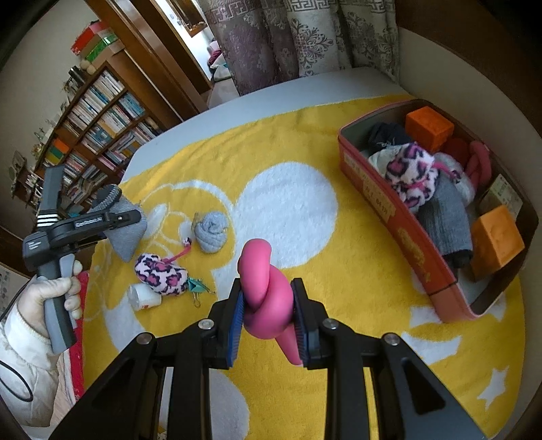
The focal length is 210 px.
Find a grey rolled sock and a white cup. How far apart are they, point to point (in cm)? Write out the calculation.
Grey rolled sock: at (212, 230), depth ≈ 24.4 cm
White cup: at (144, 298), depth ≈ 22.9 cm
Offset in the image plane ≈ 12.9 cm
Depth offset = 24.4 − 22.9 = 1.5 cm
Total distance = √(offset in the image plane² + depth offset²) = √(12.9² + 1.5²) = 13.0 cm
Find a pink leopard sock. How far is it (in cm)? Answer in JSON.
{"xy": [163, 274], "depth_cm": 22.4}
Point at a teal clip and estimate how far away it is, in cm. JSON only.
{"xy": [200, 286], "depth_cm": 23.9}
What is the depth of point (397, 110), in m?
0.210
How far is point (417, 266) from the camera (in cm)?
16.2
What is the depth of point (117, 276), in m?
0.323
